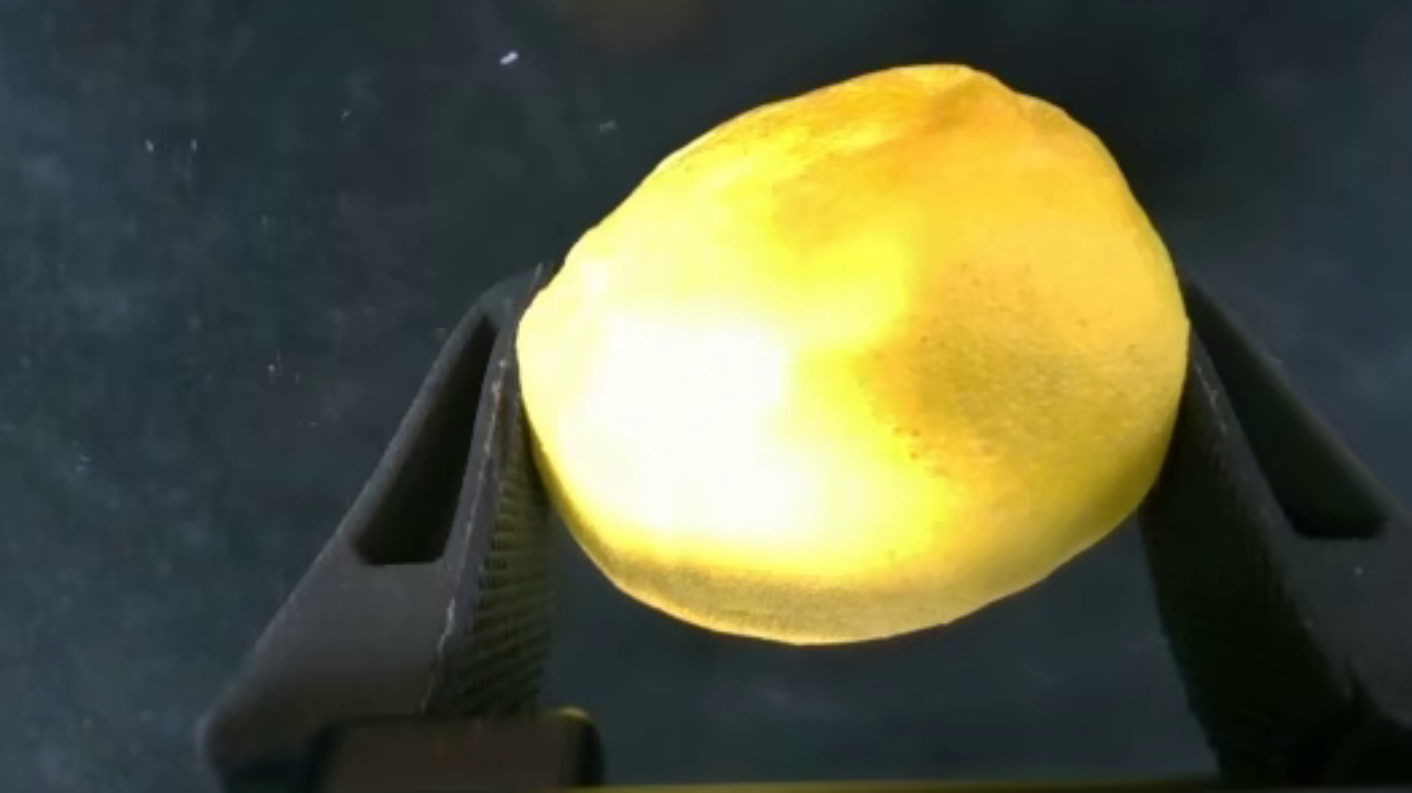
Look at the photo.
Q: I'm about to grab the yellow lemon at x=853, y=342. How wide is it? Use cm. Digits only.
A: 7
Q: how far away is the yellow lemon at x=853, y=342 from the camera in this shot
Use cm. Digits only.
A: 8
